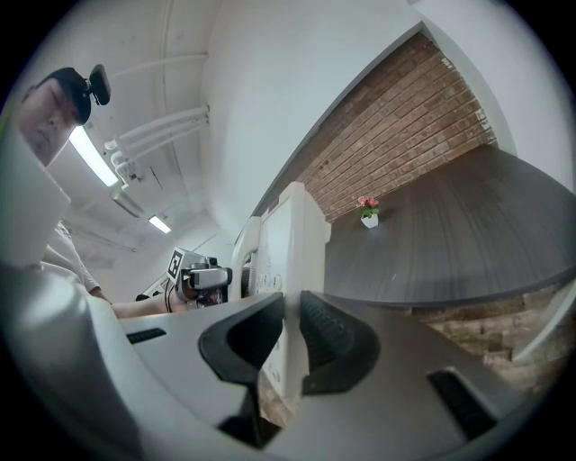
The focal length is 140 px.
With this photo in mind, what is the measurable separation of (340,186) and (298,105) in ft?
2.229

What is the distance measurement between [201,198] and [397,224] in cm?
451.0

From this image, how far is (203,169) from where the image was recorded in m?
2.471

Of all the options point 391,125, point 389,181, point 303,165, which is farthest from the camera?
point 303,165

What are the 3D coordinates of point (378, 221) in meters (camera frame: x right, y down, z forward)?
(0.458, -0.028, 0.645)

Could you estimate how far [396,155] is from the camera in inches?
25.81

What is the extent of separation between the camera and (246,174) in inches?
61.77

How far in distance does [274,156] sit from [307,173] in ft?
1.110

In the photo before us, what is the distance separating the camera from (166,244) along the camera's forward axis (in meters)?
3.556

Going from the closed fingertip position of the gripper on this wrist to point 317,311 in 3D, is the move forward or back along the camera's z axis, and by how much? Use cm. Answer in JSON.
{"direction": "back", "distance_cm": 2.2}

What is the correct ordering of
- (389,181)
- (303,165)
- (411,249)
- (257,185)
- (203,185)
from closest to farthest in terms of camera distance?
(411,249)
(389,181)
(303,165)
(257,185)
(203,185)

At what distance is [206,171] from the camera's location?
2426 mm

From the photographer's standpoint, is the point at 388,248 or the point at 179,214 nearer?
the point at 388,248

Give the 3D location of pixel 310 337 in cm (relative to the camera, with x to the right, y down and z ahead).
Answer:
(1.5, 8.6, 8.8)

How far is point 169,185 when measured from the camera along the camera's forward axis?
223.3 centimetres

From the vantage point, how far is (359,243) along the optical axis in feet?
2.010

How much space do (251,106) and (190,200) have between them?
134.29 inches

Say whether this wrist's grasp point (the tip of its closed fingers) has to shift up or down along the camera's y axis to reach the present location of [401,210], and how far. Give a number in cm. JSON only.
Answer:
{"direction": "up", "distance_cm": 13.0}

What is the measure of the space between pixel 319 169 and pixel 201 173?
2.948m

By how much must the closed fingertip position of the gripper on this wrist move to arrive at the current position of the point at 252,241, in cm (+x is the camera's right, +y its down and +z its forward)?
(-4.8, -3.1, 7.9)

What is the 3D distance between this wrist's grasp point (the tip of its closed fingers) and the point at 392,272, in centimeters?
39.7

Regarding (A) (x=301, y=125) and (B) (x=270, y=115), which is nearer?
(A) (x=301, y=125)

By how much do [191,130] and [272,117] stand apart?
4.373 ft

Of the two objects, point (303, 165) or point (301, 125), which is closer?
point (301, 125)

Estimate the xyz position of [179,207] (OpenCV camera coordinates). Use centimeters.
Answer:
(-307.0, -51.5, 308.5)

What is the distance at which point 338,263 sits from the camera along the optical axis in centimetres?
60.1

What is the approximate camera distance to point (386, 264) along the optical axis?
0.384 m
